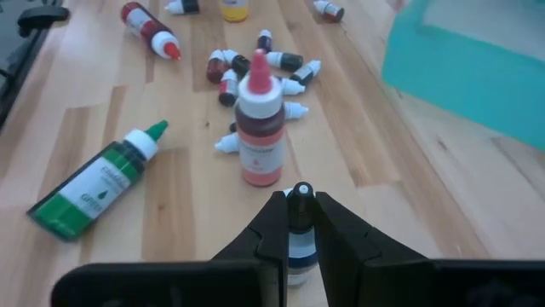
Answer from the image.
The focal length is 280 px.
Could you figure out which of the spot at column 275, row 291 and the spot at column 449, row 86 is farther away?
the spot at column 449, row 86
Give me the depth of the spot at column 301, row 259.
0.13 m
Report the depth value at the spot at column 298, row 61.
0.32 m
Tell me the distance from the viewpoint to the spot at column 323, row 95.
0.31 m
